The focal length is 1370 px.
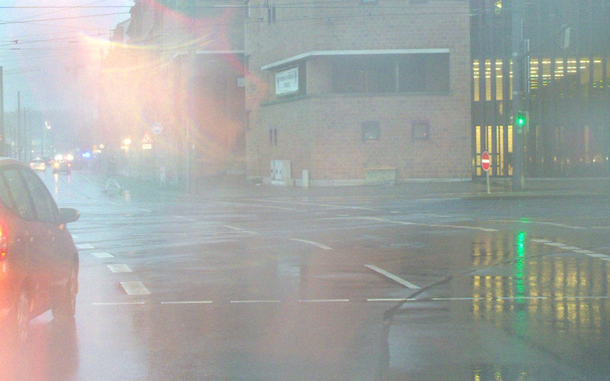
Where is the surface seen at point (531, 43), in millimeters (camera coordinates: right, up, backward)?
(9672, 6231, -58338)

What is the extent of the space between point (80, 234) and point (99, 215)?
0.62ft

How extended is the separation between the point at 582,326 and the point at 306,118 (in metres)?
30.4

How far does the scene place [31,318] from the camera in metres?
9.57

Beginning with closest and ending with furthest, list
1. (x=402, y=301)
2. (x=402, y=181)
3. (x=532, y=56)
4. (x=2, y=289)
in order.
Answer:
(x=2, y=289) < (x=402, y=301) < (x=532, y=56) < (x=402, y=181)

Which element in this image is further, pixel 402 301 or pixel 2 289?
pixel 402 301

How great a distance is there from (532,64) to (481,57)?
8.10 m

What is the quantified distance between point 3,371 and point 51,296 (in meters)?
0.60

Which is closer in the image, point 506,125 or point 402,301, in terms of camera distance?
point 402,301

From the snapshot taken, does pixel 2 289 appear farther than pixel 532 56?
No

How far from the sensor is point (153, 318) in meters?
9.51

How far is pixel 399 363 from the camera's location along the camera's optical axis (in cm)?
995

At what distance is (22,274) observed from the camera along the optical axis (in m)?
9.54

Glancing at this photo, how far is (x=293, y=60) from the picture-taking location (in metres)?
72.6

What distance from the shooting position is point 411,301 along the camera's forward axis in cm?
1415

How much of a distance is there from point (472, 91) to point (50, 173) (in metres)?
57.8

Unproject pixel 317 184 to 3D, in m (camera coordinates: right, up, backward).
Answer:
(0.63, 0.29, -67.14)

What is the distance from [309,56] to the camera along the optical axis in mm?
69127

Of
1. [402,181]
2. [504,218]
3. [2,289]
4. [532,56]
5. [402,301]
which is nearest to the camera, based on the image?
[2,289]

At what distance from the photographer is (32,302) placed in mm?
9629

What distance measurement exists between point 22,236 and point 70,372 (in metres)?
1.02

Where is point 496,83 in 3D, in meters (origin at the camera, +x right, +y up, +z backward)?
(9.27, 5.18, -66.47)

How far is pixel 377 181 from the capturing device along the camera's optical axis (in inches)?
2628
